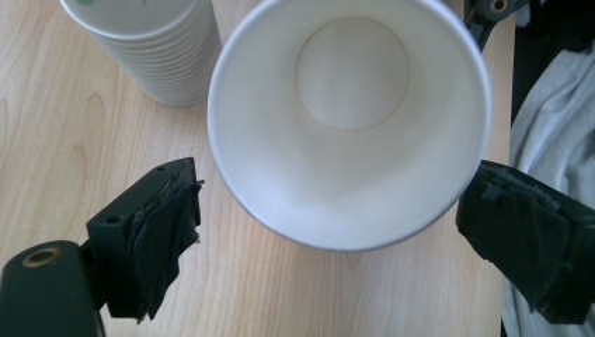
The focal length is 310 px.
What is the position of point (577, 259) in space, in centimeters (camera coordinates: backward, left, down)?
(-6.3, -5.8, 1.9)

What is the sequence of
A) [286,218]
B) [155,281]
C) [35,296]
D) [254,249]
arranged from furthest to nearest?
[254,249] → [286,218] → [155,281] → [35,296]

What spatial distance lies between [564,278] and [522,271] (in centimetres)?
1.0

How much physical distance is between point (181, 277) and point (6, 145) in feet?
0.539

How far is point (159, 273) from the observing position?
0.075m

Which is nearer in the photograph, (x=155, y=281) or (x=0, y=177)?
(x=155, y=281)

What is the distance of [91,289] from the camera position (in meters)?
0.055

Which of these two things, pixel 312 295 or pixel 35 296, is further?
pixel 312 295

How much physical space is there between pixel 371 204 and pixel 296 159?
33 millimetres

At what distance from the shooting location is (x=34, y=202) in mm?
222

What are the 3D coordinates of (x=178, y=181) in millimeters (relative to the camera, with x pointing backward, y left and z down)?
(-84, 33, 4)

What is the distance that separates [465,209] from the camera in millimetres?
93

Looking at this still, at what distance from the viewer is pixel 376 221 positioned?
101 mm

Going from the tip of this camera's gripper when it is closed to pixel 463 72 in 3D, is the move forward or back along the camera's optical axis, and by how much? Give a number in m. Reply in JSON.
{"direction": "back", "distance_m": 0.028}

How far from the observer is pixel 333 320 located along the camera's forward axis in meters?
0.229

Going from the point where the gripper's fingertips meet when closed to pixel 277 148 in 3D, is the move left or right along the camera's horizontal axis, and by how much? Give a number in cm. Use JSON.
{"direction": "left", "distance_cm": 1.7}

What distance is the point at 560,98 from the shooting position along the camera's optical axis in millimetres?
275

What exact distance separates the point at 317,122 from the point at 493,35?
24.8cm

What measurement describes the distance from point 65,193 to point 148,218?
0.209m

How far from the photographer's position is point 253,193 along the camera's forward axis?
0.099m

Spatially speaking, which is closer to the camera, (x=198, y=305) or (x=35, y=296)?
(x=35, y=296)

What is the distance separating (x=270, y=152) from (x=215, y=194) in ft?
0.449

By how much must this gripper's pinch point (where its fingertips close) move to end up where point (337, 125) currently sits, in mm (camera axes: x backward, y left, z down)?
(-29, -9, -22)

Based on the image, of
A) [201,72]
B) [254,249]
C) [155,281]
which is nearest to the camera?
[155,281]

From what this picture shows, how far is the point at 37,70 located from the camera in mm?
237

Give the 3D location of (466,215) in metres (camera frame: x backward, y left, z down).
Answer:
(-0.093, -0.052, 0.014)

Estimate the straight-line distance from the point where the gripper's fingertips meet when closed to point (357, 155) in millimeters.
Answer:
22
